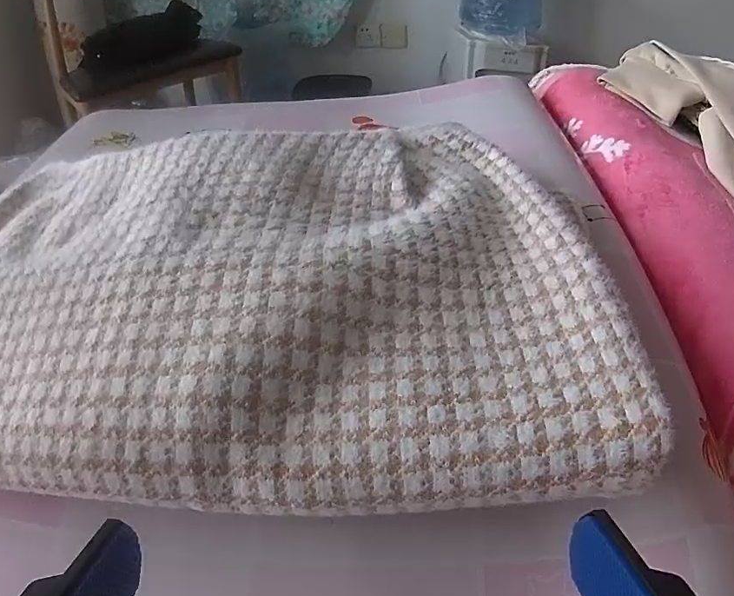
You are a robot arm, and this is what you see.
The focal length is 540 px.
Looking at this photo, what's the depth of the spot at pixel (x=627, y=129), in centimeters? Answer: I'd say 46.4cm.
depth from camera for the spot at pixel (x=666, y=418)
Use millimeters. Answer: I'd say 183mm.
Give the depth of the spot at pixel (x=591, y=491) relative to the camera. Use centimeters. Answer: Close to 19.0cm.
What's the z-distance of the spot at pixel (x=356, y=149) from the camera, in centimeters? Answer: Roughly 36.0cm.
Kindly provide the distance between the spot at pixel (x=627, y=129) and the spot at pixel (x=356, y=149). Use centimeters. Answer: Roughly 28.8cm in a straight line.
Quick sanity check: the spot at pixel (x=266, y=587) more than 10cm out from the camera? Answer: Yes
